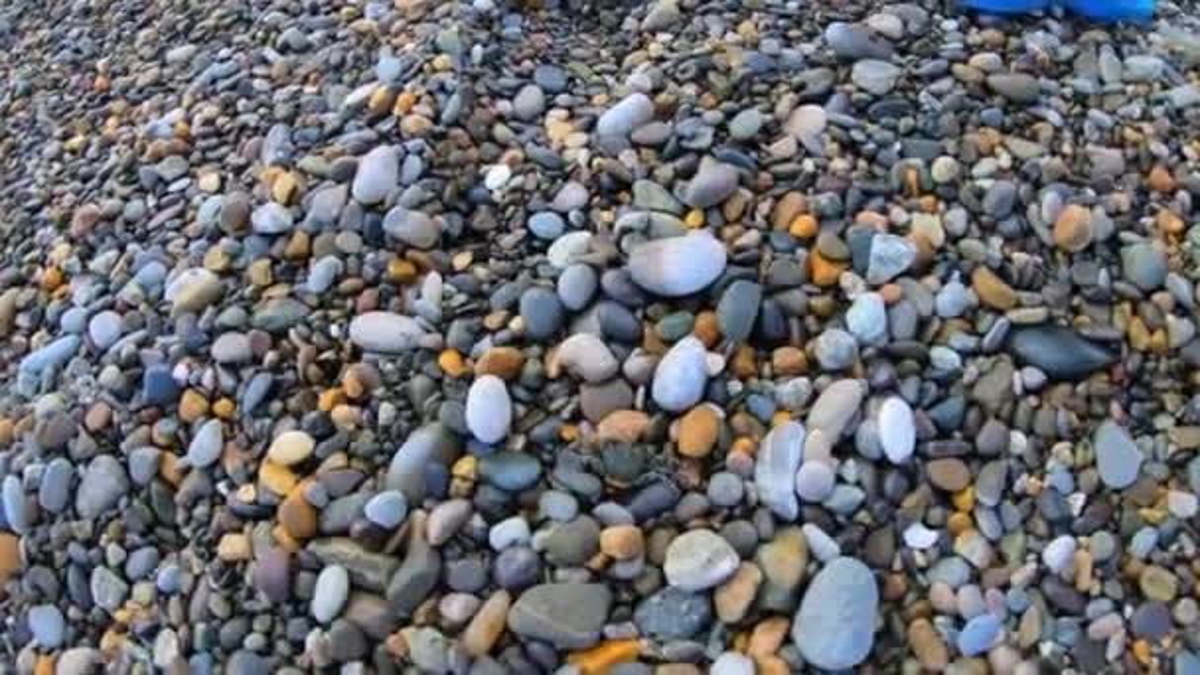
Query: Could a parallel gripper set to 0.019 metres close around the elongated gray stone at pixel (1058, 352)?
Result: no
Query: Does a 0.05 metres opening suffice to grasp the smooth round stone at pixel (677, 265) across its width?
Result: yes
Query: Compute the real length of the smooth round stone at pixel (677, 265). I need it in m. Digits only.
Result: 0.06
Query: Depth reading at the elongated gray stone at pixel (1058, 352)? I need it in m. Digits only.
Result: 1.39
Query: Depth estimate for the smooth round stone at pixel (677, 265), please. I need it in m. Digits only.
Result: 1.40
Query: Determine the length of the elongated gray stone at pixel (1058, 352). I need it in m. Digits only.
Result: 0.07
